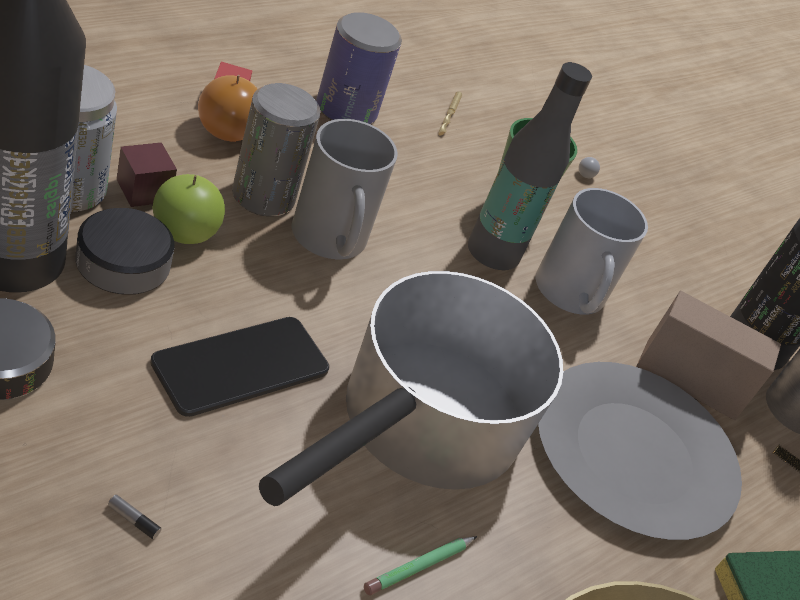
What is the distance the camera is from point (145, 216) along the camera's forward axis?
999 millimetres

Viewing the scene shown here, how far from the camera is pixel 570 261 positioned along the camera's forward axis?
1.09 metres

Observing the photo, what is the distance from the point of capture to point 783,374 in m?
1.09

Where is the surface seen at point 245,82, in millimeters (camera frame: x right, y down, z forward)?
(-162, -228, 1141)

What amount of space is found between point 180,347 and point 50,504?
0.18 meters

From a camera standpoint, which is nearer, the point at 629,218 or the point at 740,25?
the point at 629,218

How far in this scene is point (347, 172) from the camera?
1.01 metres

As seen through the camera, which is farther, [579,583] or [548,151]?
[548,151]

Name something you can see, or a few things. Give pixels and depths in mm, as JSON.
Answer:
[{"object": "bottle", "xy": [529, 175], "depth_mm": 1057}, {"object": "ball", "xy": [589, 167], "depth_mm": 1291}]

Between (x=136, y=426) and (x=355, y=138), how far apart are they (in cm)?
36.8

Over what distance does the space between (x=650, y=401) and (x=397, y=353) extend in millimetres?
254

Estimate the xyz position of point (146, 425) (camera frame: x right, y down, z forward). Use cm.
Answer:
(-20.5, 10.2, 88.0)

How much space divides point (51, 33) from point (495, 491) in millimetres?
511

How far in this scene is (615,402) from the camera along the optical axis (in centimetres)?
104.5

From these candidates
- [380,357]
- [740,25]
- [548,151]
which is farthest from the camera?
[740,25]

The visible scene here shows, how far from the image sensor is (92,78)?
97.7cm

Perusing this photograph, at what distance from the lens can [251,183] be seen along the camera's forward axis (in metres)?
1.07

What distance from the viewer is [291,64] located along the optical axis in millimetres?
1304
